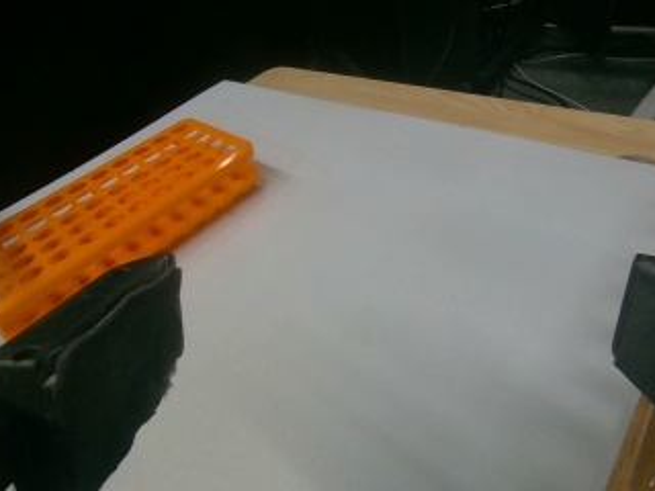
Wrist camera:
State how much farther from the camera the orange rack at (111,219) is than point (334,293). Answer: 53 millimetres.
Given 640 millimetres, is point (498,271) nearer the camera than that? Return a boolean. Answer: True
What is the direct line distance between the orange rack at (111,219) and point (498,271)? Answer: 299 millimetres.
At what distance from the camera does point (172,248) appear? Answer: 397 millimetres.
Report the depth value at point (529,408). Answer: 222 millimetres.
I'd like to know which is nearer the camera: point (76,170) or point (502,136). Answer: Point (502,136).
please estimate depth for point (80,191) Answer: 412 millimetres.
